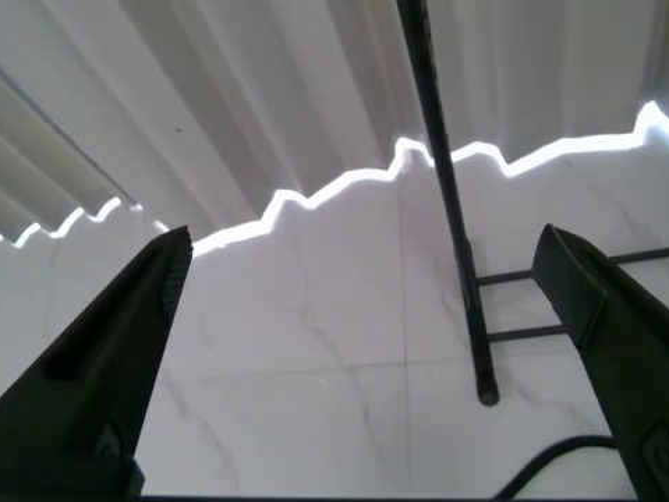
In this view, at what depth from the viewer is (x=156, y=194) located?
4.313 ft

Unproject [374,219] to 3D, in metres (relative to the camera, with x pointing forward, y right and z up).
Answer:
(1.213, 0.105, 0.082)

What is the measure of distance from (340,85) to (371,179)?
0.948 feet

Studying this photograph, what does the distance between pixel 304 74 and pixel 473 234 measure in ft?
1.803

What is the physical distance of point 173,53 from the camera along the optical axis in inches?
38.51

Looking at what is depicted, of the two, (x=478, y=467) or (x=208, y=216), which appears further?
(x=208, y=216)

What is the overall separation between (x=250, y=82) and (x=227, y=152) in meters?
0.221

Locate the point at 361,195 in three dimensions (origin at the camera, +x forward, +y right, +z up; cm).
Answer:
(125.9, 7.5, 15.1)

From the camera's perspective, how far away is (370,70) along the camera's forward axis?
1054 millimetres

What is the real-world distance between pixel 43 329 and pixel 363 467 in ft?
3.538

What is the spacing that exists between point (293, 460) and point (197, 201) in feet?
2.492

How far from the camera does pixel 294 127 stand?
3.779 ft

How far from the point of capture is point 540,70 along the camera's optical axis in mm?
1011

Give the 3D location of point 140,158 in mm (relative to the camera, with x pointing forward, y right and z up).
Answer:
(1218, -526, 250)

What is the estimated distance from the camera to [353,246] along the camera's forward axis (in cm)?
118.5

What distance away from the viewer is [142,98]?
1.047 m

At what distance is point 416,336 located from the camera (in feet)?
3.286

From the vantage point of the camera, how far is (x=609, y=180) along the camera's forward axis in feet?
3.524

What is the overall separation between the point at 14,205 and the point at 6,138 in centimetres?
31.6
